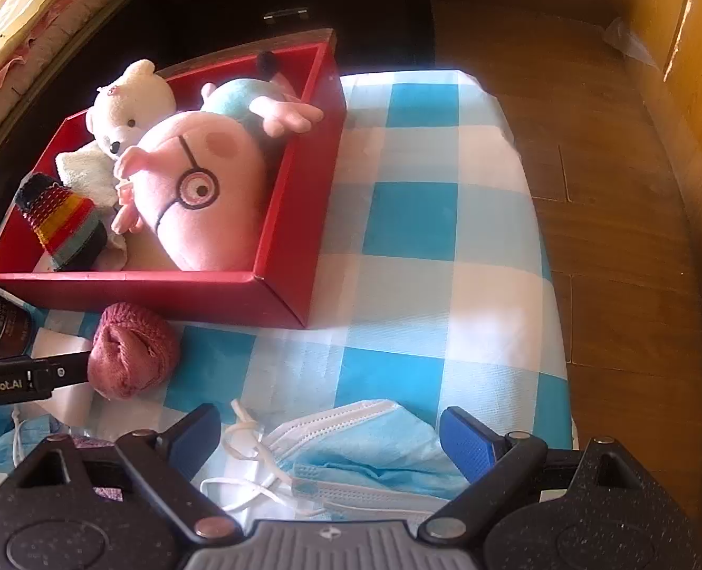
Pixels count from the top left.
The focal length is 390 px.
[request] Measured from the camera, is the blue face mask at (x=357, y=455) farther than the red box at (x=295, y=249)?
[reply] nope
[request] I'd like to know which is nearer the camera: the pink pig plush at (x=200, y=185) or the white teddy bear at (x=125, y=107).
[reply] the pink pig plush
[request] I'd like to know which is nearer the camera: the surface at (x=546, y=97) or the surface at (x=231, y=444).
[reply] the surface at (x=231, y=444)
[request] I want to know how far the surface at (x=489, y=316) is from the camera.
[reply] 0.208 metres
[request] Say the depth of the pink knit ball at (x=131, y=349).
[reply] 0.198 metres
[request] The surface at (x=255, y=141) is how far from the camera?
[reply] 0.201 metres
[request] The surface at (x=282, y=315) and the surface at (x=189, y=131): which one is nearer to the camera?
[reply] the surface at (x=189, y=131)
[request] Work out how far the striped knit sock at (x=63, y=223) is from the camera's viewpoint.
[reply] 0.227 metres
